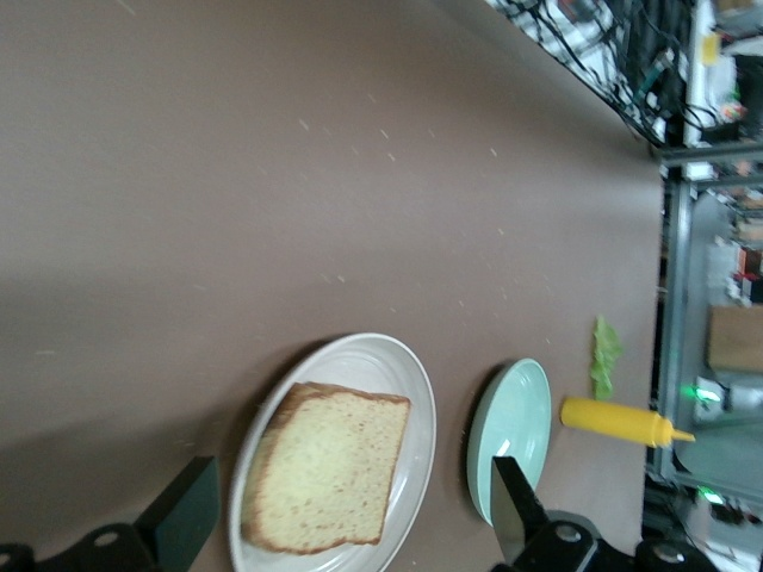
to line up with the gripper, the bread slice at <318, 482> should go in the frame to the right.
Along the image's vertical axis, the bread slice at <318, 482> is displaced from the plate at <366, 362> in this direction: down.
